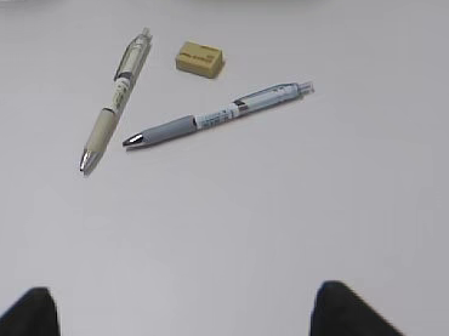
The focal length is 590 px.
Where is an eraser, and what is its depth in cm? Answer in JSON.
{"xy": [198, 57], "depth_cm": 45.0}
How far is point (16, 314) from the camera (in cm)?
10.4
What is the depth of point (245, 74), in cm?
45.1
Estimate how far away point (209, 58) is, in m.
0.45
